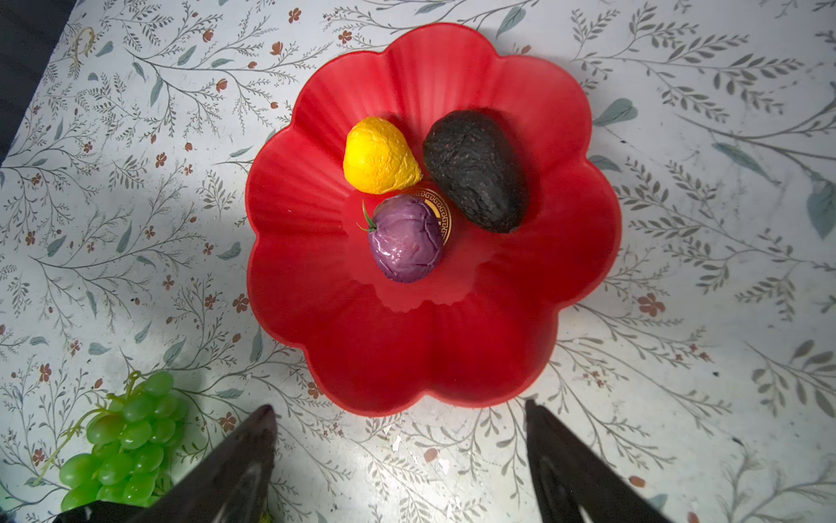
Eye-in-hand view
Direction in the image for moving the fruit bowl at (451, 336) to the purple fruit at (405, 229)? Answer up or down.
up
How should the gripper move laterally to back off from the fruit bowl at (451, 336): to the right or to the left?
left
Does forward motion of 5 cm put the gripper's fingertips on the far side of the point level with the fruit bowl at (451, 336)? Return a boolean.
false
